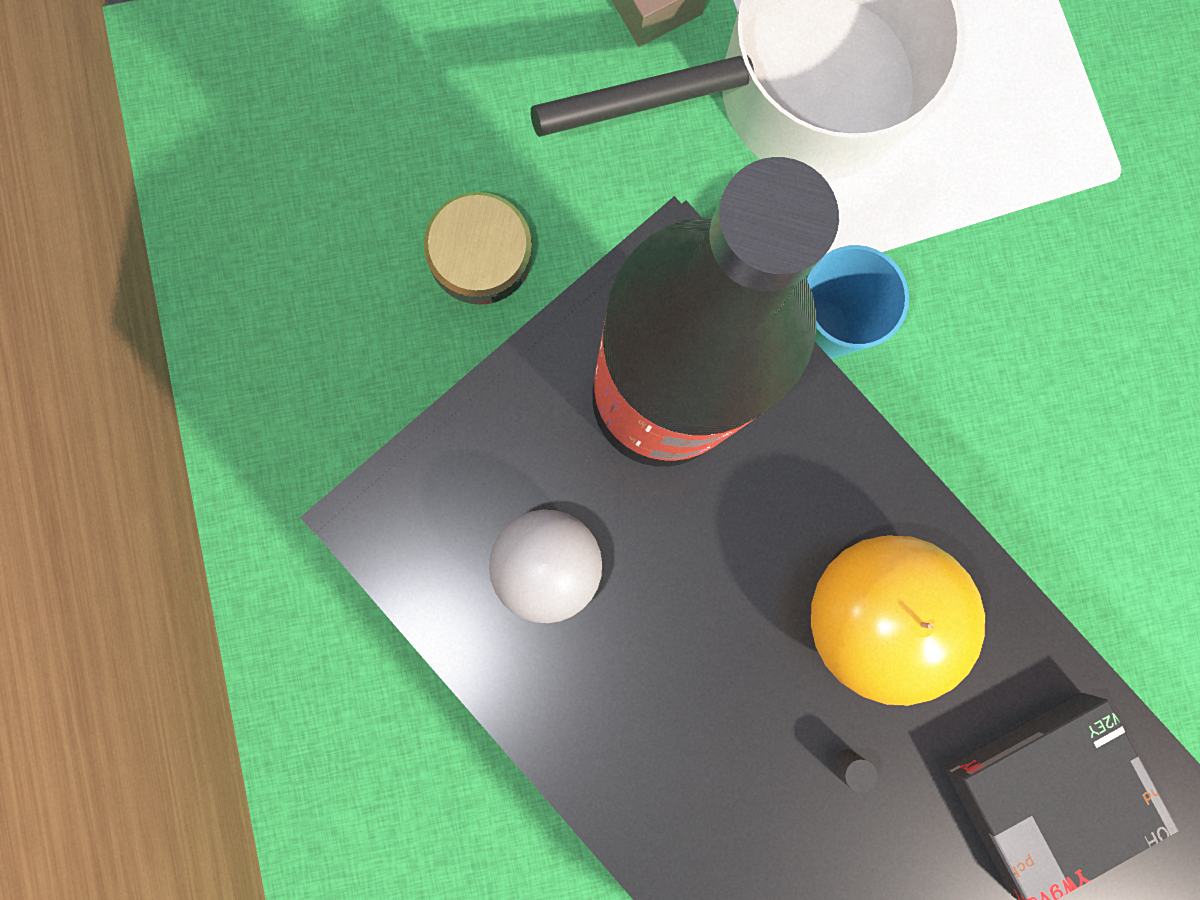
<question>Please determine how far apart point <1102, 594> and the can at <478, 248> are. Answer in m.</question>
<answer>0.575m</answer>
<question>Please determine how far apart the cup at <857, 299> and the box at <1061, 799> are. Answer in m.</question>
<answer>0.417m</answer>
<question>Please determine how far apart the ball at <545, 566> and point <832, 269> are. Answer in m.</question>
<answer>0.399m</answer>
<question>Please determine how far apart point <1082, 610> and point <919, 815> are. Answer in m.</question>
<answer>0.372m</answer>
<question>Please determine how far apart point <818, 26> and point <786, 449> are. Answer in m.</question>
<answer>0.482m</answer>
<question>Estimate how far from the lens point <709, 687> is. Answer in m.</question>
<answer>0.537m</answer>
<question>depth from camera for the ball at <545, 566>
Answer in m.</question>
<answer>0.484m</answer>
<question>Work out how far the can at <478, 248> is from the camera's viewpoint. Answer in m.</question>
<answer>0.801m</answer>
